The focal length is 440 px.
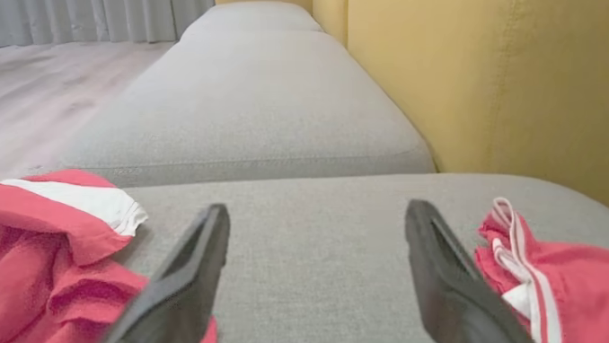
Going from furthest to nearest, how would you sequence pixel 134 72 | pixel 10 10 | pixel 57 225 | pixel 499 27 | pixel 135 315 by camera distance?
pixel 10 10, pixel 134 72, pixel 499 27, pixel 57 225, pixel 135 315

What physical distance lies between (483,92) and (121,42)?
3.528 metres

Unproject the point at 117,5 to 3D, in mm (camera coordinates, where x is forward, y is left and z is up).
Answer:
(3448, 1445, 1279)

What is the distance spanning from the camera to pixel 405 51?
86.7 centimetres

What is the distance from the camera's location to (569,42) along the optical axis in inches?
20.30

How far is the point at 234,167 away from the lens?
1.963 feet

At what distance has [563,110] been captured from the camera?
1.804 feet

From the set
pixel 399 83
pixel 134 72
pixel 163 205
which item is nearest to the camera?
pixel 163 205

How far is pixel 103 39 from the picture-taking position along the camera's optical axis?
3557 mm

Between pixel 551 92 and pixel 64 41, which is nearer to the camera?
pixel 551 92

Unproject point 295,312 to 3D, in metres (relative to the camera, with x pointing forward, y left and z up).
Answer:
(0.266, 0.006, -0.085)

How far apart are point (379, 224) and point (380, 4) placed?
861 mm

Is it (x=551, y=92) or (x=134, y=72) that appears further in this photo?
(x=134, y=72)

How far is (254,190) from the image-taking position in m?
0.434

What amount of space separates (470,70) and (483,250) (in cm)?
35.0

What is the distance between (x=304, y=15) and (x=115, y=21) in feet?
6.939

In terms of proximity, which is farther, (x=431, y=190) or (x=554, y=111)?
(x=554, y=111)

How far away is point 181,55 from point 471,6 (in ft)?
2.596

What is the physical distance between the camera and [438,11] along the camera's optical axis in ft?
2.279

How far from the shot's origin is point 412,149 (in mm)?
645

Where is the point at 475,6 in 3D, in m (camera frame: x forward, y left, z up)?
(0.573, -0.222, 0.214)

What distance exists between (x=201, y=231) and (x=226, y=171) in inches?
19.90

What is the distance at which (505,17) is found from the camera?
53.0 centimetres
